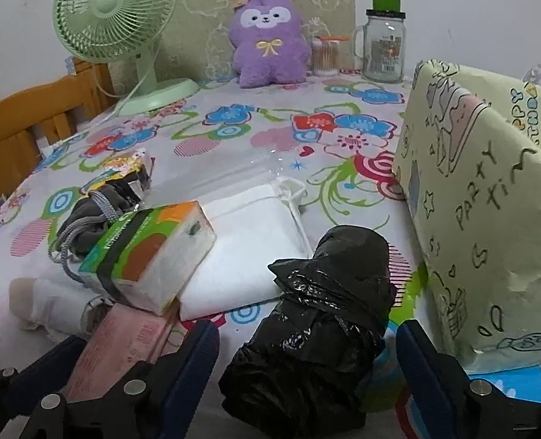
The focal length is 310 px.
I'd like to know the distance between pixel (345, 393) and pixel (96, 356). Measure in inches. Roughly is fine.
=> 5
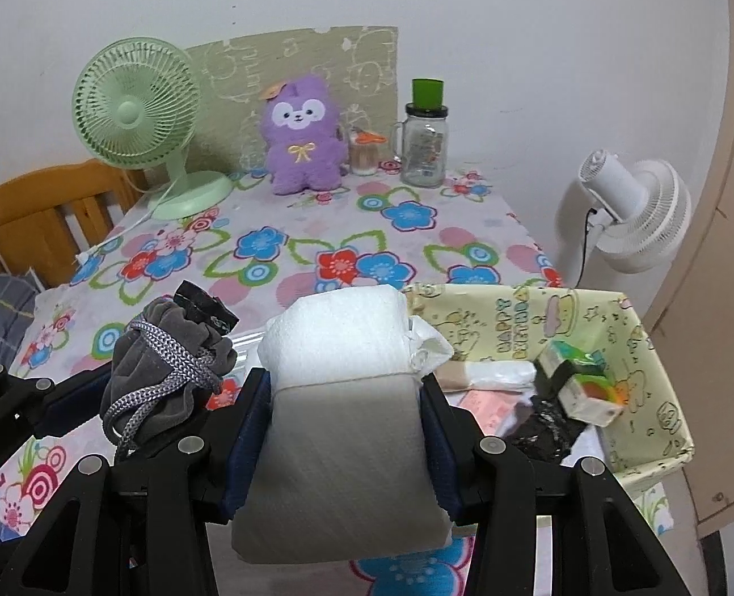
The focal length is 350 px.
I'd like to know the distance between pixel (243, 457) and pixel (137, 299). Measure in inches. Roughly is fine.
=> 16
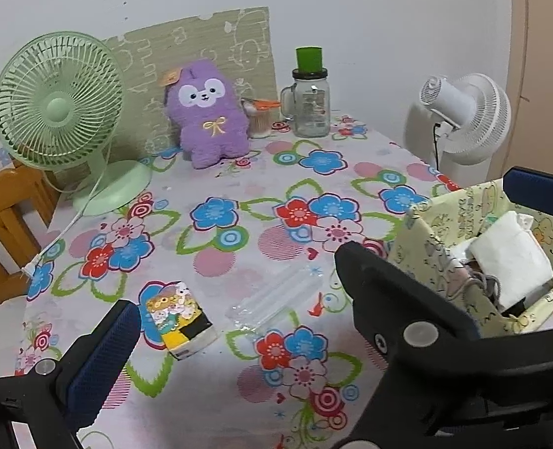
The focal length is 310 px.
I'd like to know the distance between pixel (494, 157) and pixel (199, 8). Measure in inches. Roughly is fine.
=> 54
